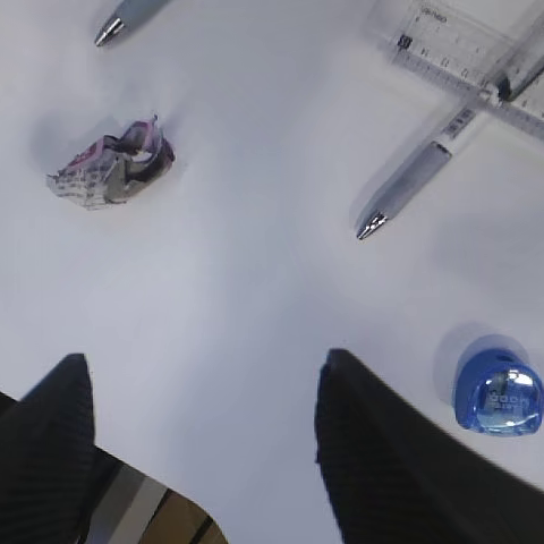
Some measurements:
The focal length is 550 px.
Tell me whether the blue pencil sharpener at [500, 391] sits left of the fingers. no
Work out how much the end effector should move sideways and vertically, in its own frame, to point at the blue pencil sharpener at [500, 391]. right 144 mm, down 98 mm
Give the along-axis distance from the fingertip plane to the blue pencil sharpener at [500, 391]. 111 mm
